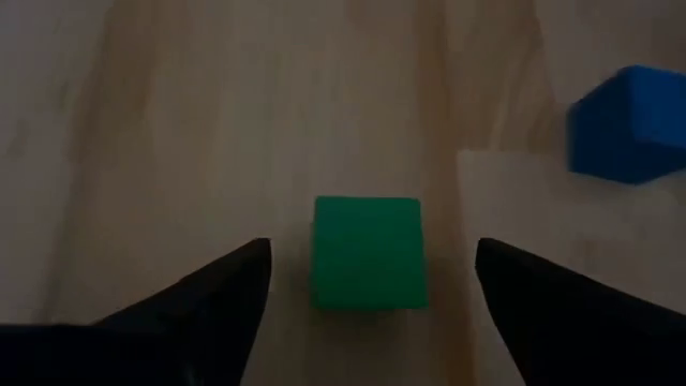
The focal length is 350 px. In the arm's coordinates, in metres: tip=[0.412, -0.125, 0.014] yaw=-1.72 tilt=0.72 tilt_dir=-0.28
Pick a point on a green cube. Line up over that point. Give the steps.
Green cube: pixel (369, 255)
Where the gripper would land: (377, 256)
Gap right in the image ≈ -0.006 m
Gap up in the image ≈ -0.003 m
Image right, in the arm's axes = (cos(yaw), sin(yaw)) = (cos(-1.72), sin(-1.72)) = (-0.149, -0.989)
Image up, in the arm's axes = (-sin(yaw), cos(yaw)) = (0.989, -0.149)
Move = gap right * image right + gap up * image up = -0.006 * (-0.149, -0.989) + (-0.003) * (0.989, -0.149) = (-0.002, 0.006) m
New position = tip + move = (0.412, -0.125) + (-0.002, 0.006) = (0.410, -0.119) m
Distance to move = sqrt((-0.002)^2 + 0.006^2) = 0.006 m
Lined up before the move (within 0.02 m)? 0.006 < 0.02, so yes
